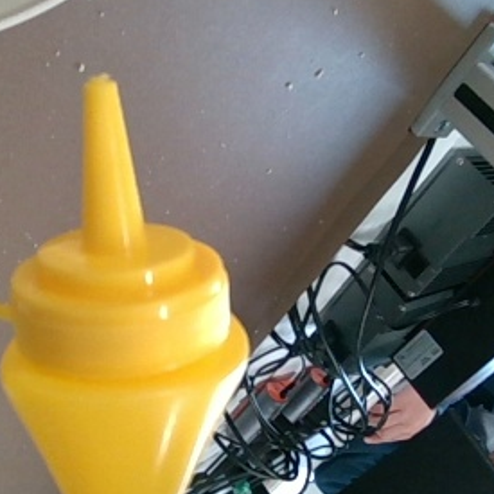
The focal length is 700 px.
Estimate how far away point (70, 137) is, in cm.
30.1
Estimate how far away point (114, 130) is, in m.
0.120
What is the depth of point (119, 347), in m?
0.122
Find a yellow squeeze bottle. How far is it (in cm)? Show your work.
Pixel: (124, 360)
Edges: (2, 366), (210, 429)
Span in the image = sqrt((210 - 2)^2 + (429 - 366)^2) = 217 px
Real span ≈ 4.0 cm
Depth = focal length * real span / span in the image = 700 * 4.0 / 217 = 12.9 cm
